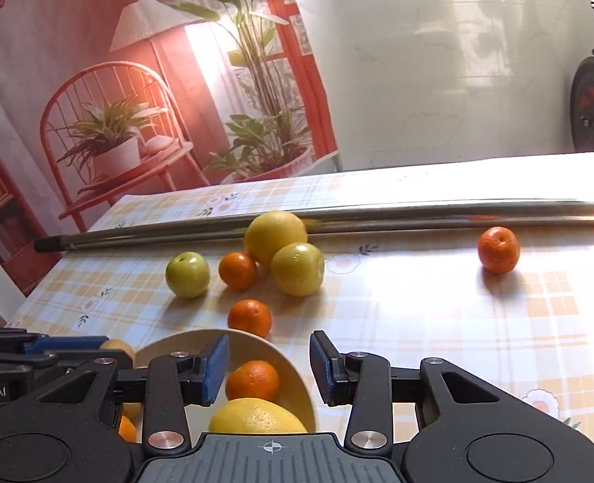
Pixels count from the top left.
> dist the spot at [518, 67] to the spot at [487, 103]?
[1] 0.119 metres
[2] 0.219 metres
[2] 0.219 metres
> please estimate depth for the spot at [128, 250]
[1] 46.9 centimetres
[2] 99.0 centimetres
[1] 46.9 centimetres
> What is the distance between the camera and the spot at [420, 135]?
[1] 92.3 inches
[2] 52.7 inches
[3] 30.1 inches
[2] 52.7 inches
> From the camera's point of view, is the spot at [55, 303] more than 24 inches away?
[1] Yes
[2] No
[2] No
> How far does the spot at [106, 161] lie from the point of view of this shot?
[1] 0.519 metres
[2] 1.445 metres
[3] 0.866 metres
[3] 0.866 metres
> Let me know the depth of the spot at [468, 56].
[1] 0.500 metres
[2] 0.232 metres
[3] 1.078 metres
[3] 1.078 metres
